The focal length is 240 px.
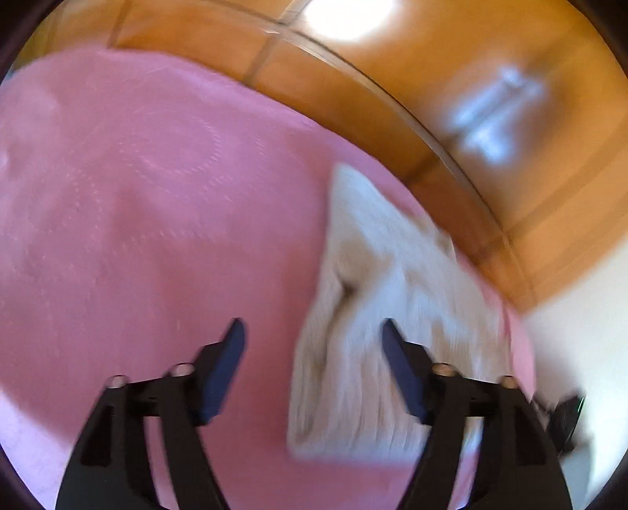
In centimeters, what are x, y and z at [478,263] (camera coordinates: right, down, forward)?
(53.6, 0.9, 66.0)

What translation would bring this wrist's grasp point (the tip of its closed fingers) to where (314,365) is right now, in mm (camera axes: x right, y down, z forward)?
(1, 39, 28)

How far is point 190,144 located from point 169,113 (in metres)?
0.068

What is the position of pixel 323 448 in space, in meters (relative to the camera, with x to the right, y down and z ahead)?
(0.006, 0.122, 0.122)

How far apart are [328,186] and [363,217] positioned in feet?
0.266

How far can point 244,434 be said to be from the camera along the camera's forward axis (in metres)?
0.112

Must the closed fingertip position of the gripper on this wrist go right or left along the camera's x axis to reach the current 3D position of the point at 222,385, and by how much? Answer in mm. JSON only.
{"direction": "left", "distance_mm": 34}

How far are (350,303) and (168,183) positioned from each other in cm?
18.8

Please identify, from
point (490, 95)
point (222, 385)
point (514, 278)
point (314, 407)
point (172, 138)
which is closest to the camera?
point (222, 385)

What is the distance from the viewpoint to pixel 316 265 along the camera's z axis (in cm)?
22.8

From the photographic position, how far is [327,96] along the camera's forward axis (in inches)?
14.85

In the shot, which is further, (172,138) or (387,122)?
(387,122)

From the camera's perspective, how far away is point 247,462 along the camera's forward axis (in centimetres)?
10.1

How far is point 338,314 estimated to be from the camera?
7.46 inches

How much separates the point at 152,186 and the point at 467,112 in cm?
55.0

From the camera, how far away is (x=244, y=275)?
0.178 metres

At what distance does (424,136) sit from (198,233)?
1.519ft

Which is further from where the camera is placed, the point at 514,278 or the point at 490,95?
the point at 514,278

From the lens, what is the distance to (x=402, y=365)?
89 millimetres

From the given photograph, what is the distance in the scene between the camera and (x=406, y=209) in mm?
464

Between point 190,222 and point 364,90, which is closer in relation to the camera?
point 190,222

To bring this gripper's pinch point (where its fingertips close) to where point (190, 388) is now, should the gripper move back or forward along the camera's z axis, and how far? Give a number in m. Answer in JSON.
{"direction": "back", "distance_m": 0.065}

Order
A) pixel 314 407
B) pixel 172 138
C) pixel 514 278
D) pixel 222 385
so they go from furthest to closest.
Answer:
1. pixel 514 278
2. pixel 172 138
3. pixel 314 407
4. pixel 222 385

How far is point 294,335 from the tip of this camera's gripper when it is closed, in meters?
0.052

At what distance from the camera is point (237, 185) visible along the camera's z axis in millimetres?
219

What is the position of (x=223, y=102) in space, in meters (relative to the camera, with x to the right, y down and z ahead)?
(-0.132, -0.229, 0.278)

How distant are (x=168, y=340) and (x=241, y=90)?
403 millimetres
